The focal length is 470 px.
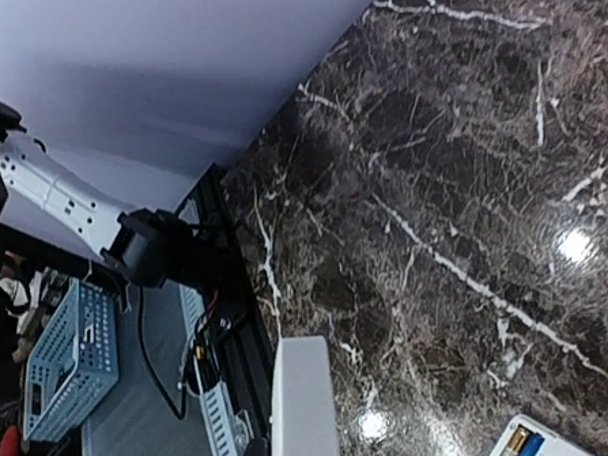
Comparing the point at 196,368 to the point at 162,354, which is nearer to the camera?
the point at 196,368

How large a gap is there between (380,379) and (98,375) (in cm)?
51.0

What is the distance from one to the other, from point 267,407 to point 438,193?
0.864 ft

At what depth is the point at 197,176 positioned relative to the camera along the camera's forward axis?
28.60 inches

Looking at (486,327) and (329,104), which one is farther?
(329,104)

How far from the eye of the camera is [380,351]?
380mm

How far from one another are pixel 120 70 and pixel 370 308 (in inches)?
18.07

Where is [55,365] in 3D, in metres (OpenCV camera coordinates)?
(-0.536, 0.302, 0.882)

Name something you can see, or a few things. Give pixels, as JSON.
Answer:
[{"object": "blue basket", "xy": [70, 361]}]

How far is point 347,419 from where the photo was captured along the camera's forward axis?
1.225ft

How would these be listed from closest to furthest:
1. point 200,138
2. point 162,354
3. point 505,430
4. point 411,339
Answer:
point 505,430 < point 411,339 < point 162,354 < point 200,138

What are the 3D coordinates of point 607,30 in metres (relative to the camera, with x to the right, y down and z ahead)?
(0.263, -0.165, 0.317)

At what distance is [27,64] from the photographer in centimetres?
52.9

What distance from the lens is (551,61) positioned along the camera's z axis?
35.4 cm

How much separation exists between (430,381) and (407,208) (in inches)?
6.25

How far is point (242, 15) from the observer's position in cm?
59.0

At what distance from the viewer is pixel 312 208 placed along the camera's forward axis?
520 millimetres

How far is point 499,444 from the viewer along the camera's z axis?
0.863ft
